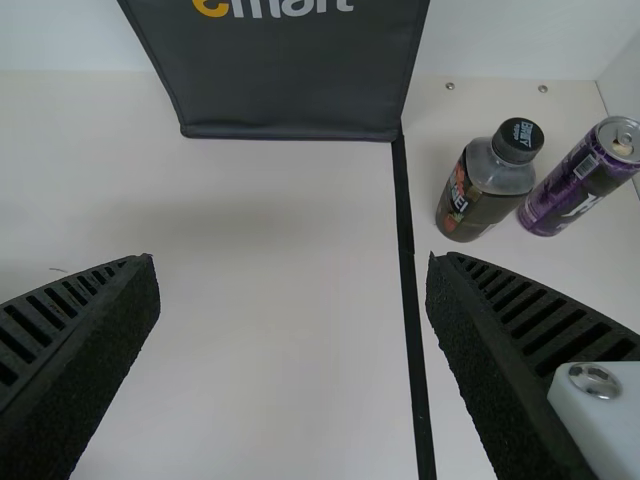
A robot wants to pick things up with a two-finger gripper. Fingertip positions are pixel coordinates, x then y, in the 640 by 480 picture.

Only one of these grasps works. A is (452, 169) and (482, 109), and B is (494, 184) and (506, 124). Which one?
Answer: B

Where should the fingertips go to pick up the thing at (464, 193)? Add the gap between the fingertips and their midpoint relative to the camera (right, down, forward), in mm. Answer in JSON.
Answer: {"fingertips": [[478, 126], [546, 160]], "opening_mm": 71, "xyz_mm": [185, -94, 378]}

